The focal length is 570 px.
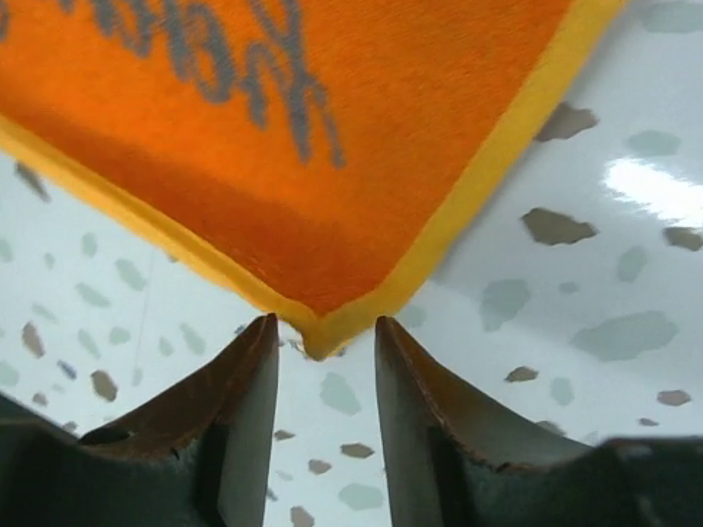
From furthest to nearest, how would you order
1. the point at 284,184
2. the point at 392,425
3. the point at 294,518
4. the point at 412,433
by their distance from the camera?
the point at 294,518, the point at 284,184, the point at 392,425, the point at 412,433

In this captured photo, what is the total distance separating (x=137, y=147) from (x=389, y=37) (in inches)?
3.55

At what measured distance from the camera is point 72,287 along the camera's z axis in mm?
236

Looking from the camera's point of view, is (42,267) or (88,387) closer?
(42,267)

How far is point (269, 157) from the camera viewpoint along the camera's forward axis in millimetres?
169

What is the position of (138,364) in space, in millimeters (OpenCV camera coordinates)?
(-93, 44, 247)

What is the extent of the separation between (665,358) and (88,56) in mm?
195

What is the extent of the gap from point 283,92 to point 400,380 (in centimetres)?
9.2

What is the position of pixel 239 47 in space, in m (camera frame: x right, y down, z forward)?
(-0.031, -0.059, 0.155)

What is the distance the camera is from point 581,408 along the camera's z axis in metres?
0.187

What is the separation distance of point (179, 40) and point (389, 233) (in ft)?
0.266

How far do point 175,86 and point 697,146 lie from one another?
140 mm

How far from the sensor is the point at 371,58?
14.6 centimetres

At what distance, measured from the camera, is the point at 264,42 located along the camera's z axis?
15.2cm

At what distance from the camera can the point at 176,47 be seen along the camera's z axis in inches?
6.32

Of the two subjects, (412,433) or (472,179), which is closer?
(412,433)

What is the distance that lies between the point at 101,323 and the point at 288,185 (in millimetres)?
123

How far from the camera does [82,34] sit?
168 millimetres

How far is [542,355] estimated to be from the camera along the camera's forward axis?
0.596 ft

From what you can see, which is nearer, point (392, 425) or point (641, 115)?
point (392, 425)

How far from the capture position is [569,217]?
157 millimetres

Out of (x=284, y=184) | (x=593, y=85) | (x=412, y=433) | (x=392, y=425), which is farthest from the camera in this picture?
(x=284, y=184)

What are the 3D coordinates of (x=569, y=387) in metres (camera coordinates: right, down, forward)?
(0.069, 0.040, 0.185)
